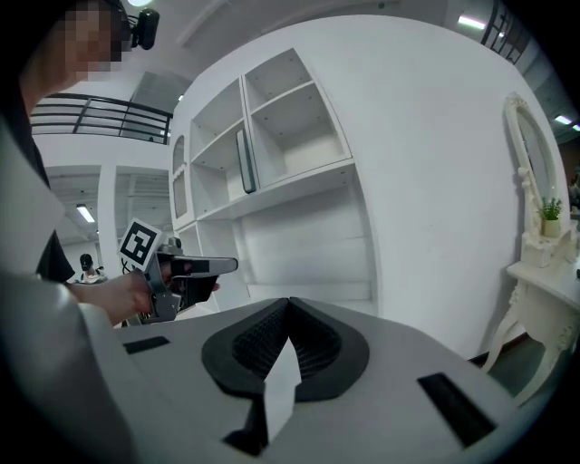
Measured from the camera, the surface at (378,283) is 32cm away.
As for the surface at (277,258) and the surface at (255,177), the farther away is the surface at (277,258).
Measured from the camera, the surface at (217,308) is 60cm away.
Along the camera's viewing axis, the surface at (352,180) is 48cm out.
